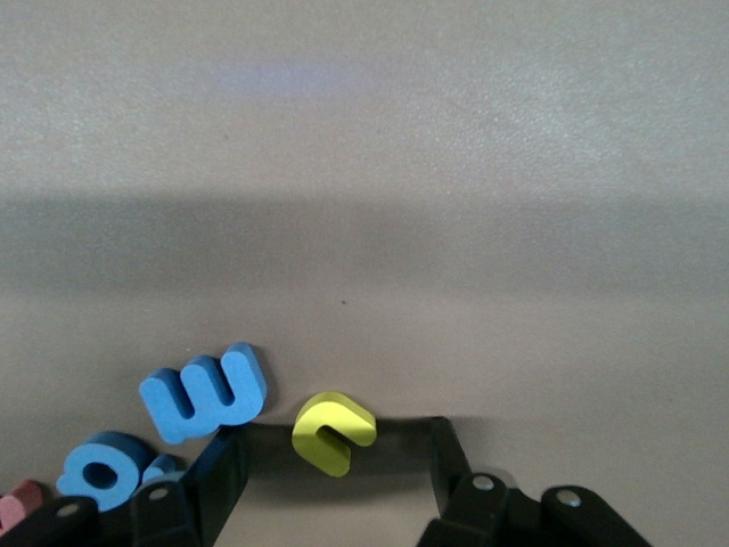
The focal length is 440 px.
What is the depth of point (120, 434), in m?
0.148
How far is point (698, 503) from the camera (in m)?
0.161
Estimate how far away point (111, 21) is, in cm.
12.3
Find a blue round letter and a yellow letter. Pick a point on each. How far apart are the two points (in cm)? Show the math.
Blue round letter: at (108, 467), depth: about 15.0 cm
Yellow letter: at (333, 431), depth: about 15.0 cm
Offset across the image: about 7.8 cm
Depth offset = 15.0 - 15.0 = 0.0 cm
Distance = sqrt(offset across the image^2 + depth offset^2) = sqrt(7.8^2 + 0.0^2) = 7.8 cm
